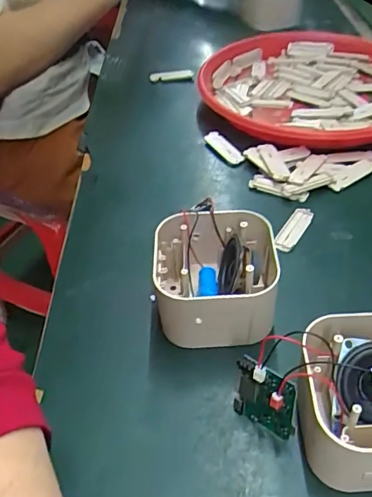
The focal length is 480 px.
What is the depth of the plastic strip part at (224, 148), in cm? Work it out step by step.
Edges: (207, 134), (240, 163)
Real size ~ 5.0 cm
Size in the image = sqrt((240 - 207)**2 + (163 - 134)**2) = 44 px
Depth = focal length * real size / size in the image = 480 * 5.0 / 44 = 54.5 cm
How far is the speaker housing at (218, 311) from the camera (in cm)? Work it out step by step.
Edges: (216, 211), (216, 348)
Real size ~ 10.4 cm
Size in the image = 348 - 211 = 137 px
Depth = focal length * real size / size in the image = 480 * 10.4 / 137 = 36.4 cm
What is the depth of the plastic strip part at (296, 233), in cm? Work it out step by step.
Edges: (308, 208), (278, 250)
Real size ~ 4.7 cm
Size in the image = sqrt((308 - 278)**2 + (250 - 208)**2) = 52 px
Depth = focal length * real size / size in the image = 480 * 4.7 / 52 = 43.4 cm
